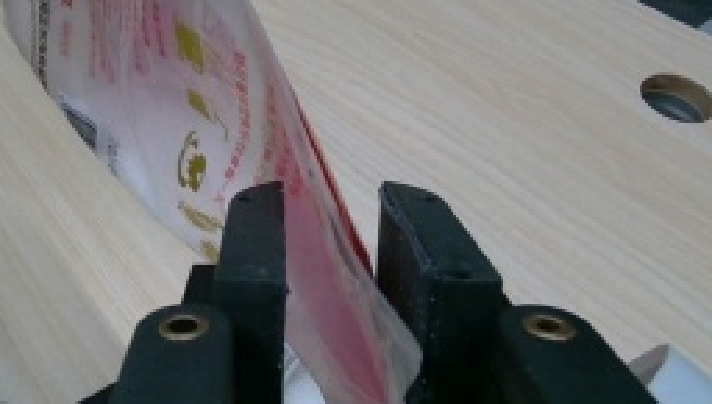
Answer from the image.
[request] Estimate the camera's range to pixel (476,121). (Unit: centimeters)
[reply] 42.2cm.
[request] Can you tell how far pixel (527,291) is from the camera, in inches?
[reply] 13.6in.
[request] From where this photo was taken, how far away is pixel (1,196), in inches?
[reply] 13.8in.
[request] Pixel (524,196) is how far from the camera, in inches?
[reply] 15.2in.
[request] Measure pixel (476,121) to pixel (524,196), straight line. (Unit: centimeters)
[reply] 6.7cm.
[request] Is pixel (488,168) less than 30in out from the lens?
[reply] Yes.
